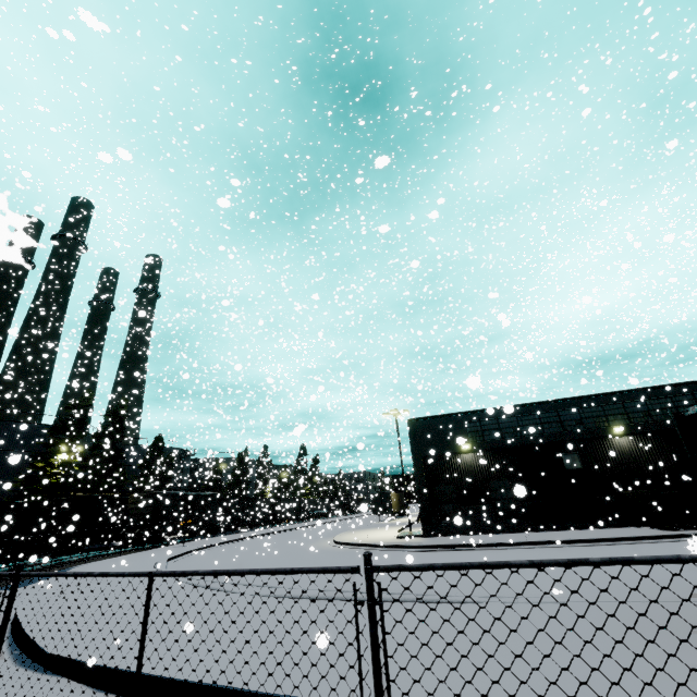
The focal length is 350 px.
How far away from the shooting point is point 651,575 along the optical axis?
1063cm

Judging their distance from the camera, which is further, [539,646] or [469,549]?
[469,549]

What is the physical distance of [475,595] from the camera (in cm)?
885

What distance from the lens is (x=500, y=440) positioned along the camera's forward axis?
2405cm

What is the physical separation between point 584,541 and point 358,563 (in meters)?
11.1

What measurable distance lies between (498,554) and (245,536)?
96.7 ft

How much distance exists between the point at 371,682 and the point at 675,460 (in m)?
23.5

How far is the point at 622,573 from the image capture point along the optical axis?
36.6 ft

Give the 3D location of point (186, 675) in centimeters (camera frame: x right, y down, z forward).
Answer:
(-261, 528, 562)

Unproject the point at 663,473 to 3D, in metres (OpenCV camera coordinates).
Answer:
(18.84, 7.45, 20.83)

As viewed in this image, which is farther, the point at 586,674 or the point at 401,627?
the point at 401,627

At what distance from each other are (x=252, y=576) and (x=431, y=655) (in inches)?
494

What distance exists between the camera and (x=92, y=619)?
9500 mm

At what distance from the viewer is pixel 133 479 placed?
5100cm

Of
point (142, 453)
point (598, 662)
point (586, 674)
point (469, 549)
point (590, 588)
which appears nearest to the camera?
point (586, 674)

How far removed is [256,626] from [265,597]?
2.91m

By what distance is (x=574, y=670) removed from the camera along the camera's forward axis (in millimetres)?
4871

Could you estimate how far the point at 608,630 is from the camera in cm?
616

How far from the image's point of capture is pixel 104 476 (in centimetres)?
4084

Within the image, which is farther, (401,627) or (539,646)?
(401,627)

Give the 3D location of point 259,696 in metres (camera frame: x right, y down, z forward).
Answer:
(-1.25, 4.91, 4.91)

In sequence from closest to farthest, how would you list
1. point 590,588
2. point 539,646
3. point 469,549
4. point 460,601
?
point 539,646 → point 460,601 → point 590,588 → point 469,549

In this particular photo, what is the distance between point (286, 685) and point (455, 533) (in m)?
20.7
